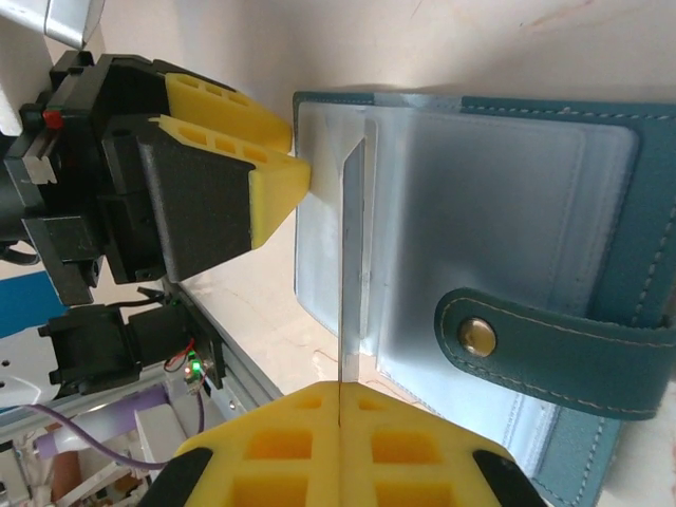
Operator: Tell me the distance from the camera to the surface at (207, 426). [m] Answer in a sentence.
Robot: That's 0.553m.
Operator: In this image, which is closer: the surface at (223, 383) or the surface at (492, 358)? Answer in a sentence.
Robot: The surface at (492, 358) is closer to the camera.
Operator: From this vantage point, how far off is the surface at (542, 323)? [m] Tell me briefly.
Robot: Depth: 0.094m.
